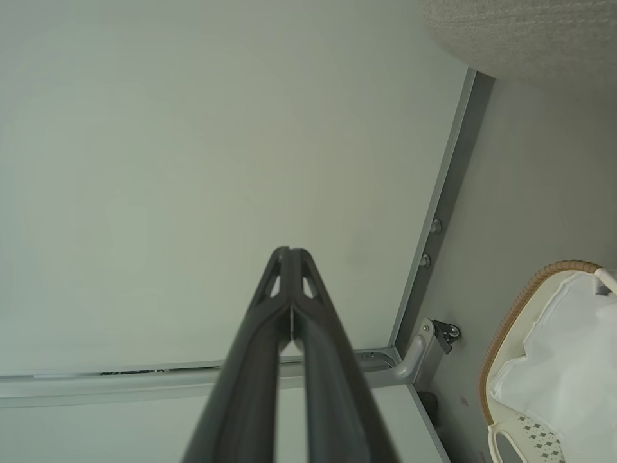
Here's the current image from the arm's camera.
| depth to pixel 529,112 | 57cm. |
| Euclidean distance the basket near 512,321 to pixel 277,49 | 54cm. |
| pixel 204,345 to pixel 45,439 straight line | 39cm. |
| lens-to-pixel 204,345 distance | 84cm. |
| camera range to the basket near 512,321 | 44cm. |
| measured depth of pixel 277,49 | 53cm. |
| line length pixel 165,207 to pixel 529,112 | 70cm. |
